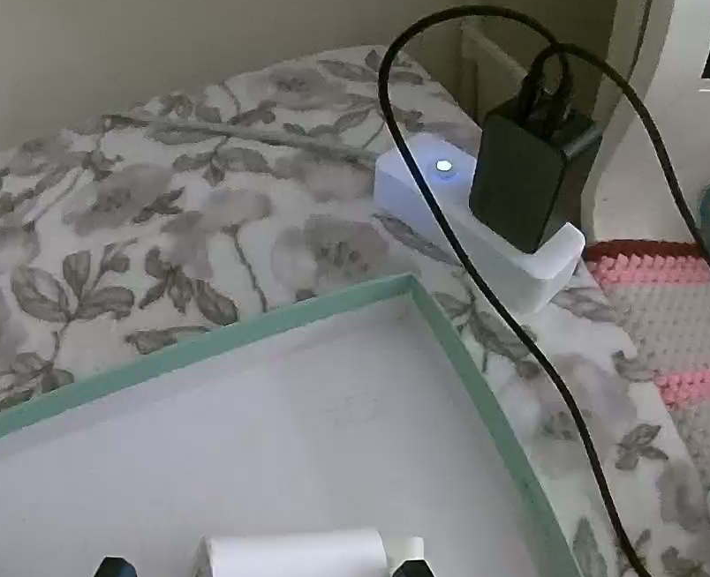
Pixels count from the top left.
(1) What's the depth of the spot at pixel 94,162 in this frame? In inches, please. No need to be exact. Answer in JSON.
Solution: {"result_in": 14}
(2) What's the depth of the spot at pixel 159,83 in this frame? In inches, please. No need to be exact. Answer in JSON.
Solution: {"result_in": 17}
(3) What's the depth of the spot at pixel 418,14 in this frame? In inches, please. No need to be exact. Answer in JSON.
Solution: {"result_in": 19}
(4) What's the depth of the spot at pixel 247,413 in this frame? In inches, please. No need to be exact. Answer in JSON.
Solution: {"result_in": 9}
(5) What's the depth of the spot at pixel 488,122 in this frame? In inches, please. No need to be exact. Answer in JSON.
Solution: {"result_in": 9}
(6) What's the depth of the spot at pixel 463,289 in this frame? In inches, please. No need to be exact. Answer in JSON.
Solution: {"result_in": 11}
(7) What is the Euclidean distance between the spot at pixel 94,162 and the spot at pixel 432,277? In inches, please. No need to be exact. Answer in JSON.
Solution: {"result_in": 10}
(8) Depth estimate for the spot at pixel 432,277, please. In inches, please. No need to be exact. Answer in JSON.
Solution: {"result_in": 11}
